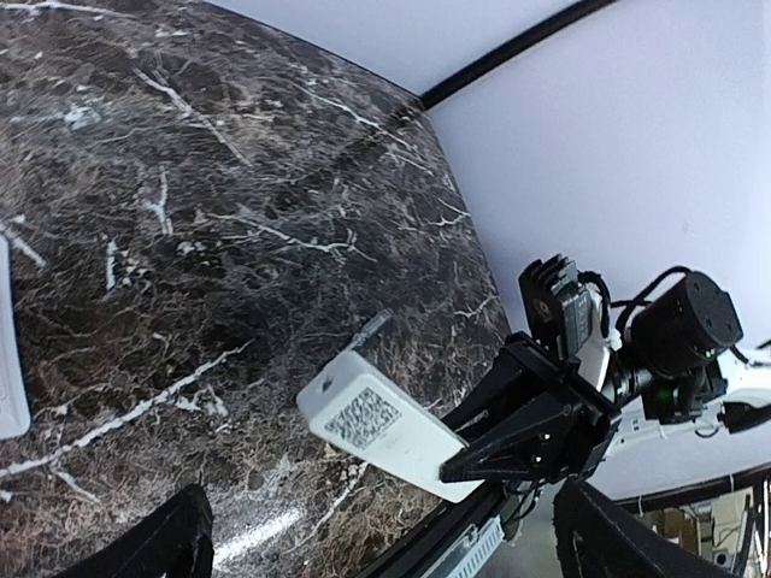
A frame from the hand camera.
Straight-line range from the fingertips to the QR-code label at x=368, y=416: 0.07 metres.
